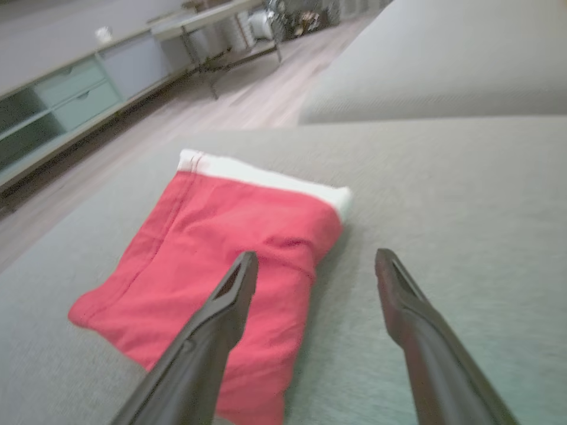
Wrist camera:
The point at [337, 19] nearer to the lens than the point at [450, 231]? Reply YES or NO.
NO.
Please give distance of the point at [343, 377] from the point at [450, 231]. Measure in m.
0.123 m.
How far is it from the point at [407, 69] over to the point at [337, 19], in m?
2.939 m.
